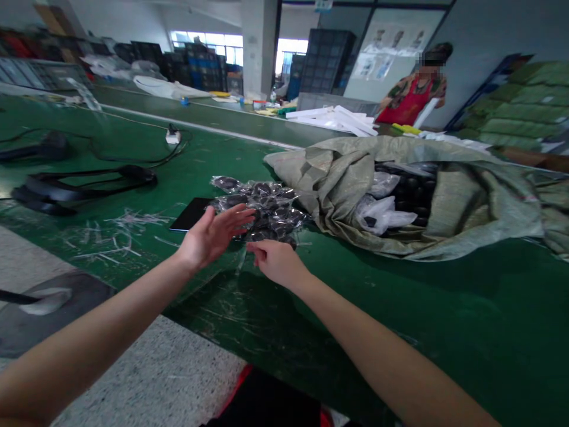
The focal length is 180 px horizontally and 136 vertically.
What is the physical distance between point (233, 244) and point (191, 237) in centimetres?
17.3

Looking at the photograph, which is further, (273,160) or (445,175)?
(273,160)

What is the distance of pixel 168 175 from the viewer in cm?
64.5

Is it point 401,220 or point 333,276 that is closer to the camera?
point 333,276

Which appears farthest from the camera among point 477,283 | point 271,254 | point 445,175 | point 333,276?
point 445,175

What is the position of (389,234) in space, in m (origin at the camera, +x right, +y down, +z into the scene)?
(0.272, 0.074, 0.487)

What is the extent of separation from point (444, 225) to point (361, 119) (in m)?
1.25

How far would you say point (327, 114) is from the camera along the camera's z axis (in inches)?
54.63

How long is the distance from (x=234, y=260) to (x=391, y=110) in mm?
2531

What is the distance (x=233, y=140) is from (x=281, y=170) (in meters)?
0.58

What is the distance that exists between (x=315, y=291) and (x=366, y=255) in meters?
0.25

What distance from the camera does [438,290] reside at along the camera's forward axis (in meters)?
0.39

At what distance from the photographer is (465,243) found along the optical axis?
399 mm

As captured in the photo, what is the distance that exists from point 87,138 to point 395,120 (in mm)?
2472

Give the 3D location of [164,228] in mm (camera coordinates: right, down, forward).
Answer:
(-294, 48, 441)

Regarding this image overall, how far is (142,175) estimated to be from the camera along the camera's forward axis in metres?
0.54

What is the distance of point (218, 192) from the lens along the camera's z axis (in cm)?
62.7

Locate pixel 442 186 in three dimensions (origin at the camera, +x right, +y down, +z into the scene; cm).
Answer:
(44.5, -10.0, 53.3)

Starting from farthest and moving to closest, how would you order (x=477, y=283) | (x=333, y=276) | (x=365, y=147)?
1. (x=365, y=147)
2. (x=477, y=283)
3. (x=333, y=276)

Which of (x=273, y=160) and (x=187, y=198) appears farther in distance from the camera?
(x=273, y=160)

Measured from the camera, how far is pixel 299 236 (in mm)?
479

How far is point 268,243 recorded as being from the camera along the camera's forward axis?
1.028 feet

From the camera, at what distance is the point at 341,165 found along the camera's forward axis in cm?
54.0
